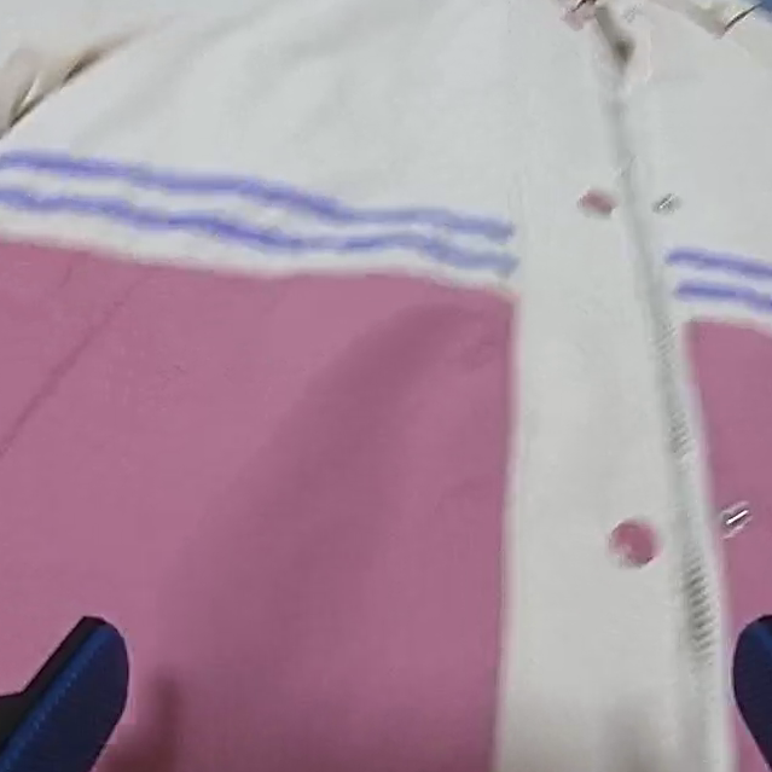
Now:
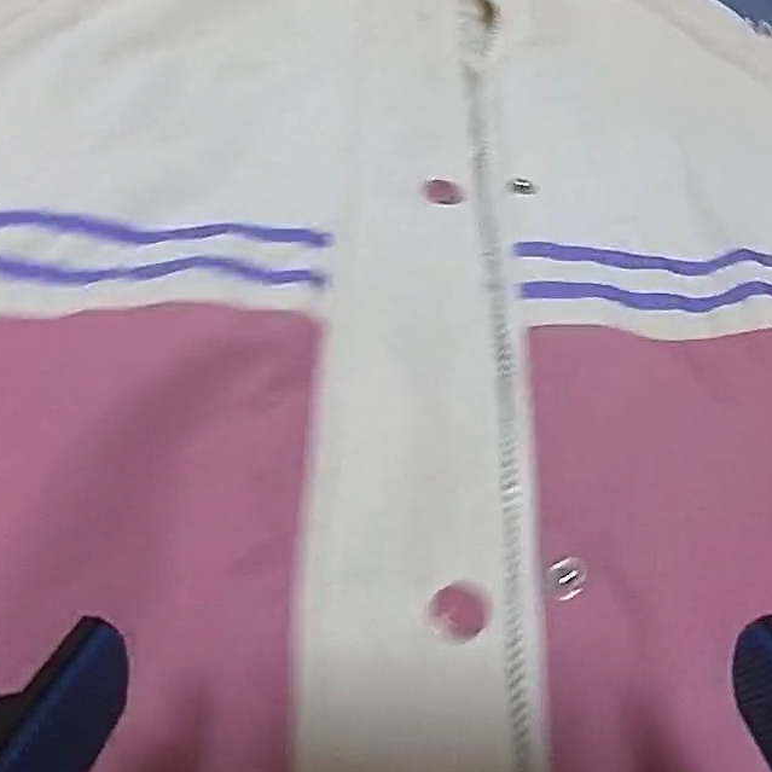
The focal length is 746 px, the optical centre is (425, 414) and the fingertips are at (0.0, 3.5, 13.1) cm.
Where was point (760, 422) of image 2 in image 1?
out of view
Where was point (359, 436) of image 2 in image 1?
[552, 395]
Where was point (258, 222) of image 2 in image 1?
[451, 210]
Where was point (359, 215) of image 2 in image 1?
[535, 214]
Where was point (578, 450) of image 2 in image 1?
[728, 420]
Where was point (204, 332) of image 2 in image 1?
[413, 300]
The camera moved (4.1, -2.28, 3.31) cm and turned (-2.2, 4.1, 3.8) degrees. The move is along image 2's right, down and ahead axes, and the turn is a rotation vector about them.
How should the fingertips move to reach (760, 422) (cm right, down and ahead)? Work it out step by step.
Same point in image 1: out of view, so can't triangulate
Depth ≈ 23.2 cm
Right of the camera ≈ 11.2 cm
Down from the camera ≈ 0.3 cm
From the fingertips = (right, down, depth) - fingertips = (11.2, 0.3, 23.2) - (0.0, 3.5, 13.1) = (11.2, -3.2, 10.1) cm
If I closed now, would that point be between the fingertips? no
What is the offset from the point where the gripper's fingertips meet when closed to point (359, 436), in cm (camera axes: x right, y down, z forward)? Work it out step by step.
Same point in image 1: (552, 395)
Lens distortion: small
With the camera's turn undone = (552, 395) rotated by (2.2, -4.1, -3.8) degrees = (495, 360)
Disparity in x = 495 - 359 = 136 px
Pixels from centre = 495 - 425 = 70 px
Depth = (focal length * move right - pixels from centre * move ahead) / disparity = (746 * 4.1 - 70 * 3.31) / 136 = (3058.6 - 231.7) / 136 = 2826.9 / 136 = 20.8 cm
Right of the camera = (x - centre x) * depth / focal length = (359 - 425) * 20.8 / 746 = -1.8 cm
Down from the camera = (y - centre y) * depth / focal length = (436 - 414) * 20.8 / 746 = 0.6 cm
From the fingertips = (right, down, depth) - fingertips = (-1.8, 0.6, 20.8) - (0.0, 3.5, 13.1) = (-1.8, -2.9, 7.7) cm
If I closed now, would that point be between the fingertips? no
